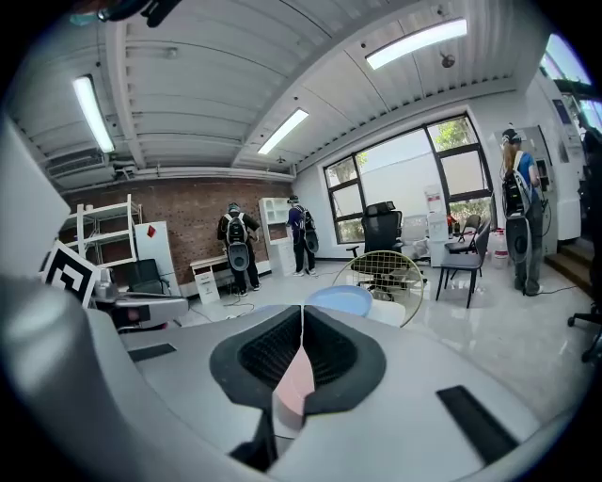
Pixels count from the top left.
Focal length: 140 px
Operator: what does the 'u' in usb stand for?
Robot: universal
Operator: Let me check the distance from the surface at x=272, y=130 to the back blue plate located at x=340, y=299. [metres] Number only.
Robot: 2.86
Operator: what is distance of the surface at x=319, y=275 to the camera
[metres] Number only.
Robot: 2.78
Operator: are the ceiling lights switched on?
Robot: yes, they're on
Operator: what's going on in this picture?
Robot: a fisheye view from a gripper shows a bright room with a brick wall, big windows, some chairs and a few people wearing backpacks.
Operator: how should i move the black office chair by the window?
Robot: hold it by the backrest and roll it slowly, keeping clear of the people and any cables on the floor.
